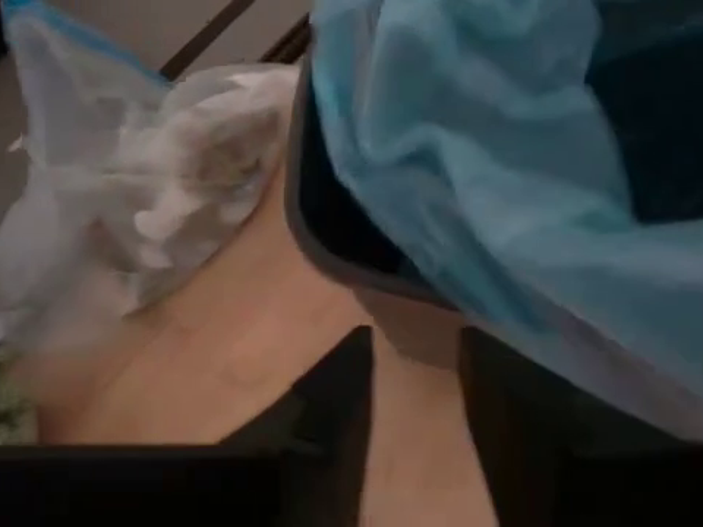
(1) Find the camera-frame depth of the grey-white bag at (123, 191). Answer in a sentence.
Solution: From where the picture was taken, the grey-white bag at (123, 191) is about 39.6 centimeters away.
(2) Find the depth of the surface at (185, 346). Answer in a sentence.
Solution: From where the picture was taken, the surface at (185, 346) is about 43.3 centimeters away.
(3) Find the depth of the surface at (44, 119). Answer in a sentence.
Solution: From where the picture was taken, the surface at (44, 119) is about 44.2 centimeters away.
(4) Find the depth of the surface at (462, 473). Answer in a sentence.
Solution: From where the picture was taken, the surface at (462, 473) is about 37.3 centimeters away.
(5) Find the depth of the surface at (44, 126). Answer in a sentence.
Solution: From where the picture was taken, the surface at (44, 126) is about 44.1 centimeters away.
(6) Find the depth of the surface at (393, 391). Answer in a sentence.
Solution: From where the picture was taken, the surface at (393, 391) is about 40.0 centimeters away.
